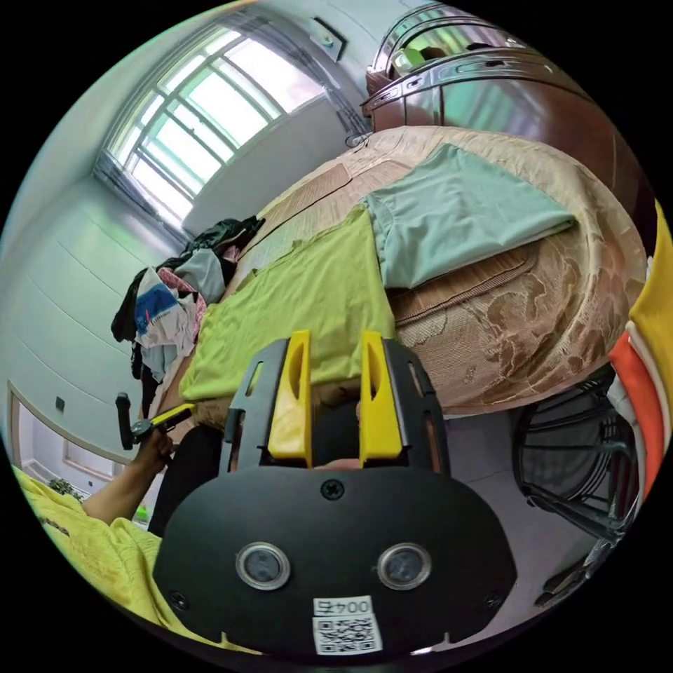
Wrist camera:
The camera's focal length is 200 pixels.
Input: Which is at a greater distance from the camera, the spot at 427,353 or the spot at 192,438?
Output: spot at 192,438
Input: I need to know which is nearer the camera, the spot at 204,378 or the spot at 342,266.
Output: spot at 342,266
Input: which is nearer, the spot at 465,345 or the spot at 416,445
Output: spot at 416,445
